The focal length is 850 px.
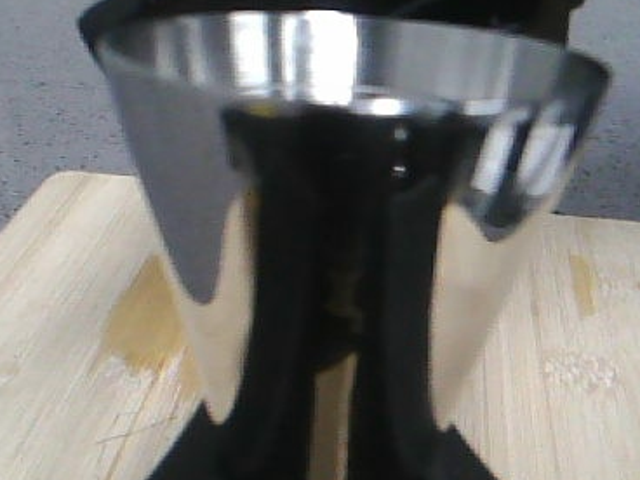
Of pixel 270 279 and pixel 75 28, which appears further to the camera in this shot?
pixel 75 28

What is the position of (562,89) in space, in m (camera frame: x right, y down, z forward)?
(0.028, -0.017, 0.097)

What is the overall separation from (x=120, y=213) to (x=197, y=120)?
0.819ft

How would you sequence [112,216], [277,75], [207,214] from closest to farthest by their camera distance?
[207,214] < [277,75] < [112,216]

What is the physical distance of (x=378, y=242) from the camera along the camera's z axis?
0.204 feet

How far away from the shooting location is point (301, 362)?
6.9 centimetres

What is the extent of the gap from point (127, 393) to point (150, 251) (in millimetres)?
66

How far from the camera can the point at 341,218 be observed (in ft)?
0.20

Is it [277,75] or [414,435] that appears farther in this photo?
[277,75]

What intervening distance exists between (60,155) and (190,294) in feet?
1.05

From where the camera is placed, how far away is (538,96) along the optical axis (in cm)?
10.1

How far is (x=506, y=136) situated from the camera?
0.06 m

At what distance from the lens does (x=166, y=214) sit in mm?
70

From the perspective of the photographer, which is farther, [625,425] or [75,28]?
[75,28]

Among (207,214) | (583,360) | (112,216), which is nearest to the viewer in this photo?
(207,214)

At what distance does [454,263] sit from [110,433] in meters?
0.17

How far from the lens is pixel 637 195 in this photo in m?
0.36

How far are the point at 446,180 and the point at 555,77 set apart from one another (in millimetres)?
44

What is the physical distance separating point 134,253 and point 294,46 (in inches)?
7.59

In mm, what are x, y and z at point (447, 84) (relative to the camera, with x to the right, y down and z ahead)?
(16, -19, 106)

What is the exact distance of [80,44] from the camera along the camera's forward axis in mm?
487

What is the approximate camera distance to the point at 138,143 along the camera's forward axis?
0.227ft

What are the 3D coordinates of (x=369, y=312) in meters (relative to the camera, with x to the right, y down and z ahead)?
(0.004, 0.006, 0.066)
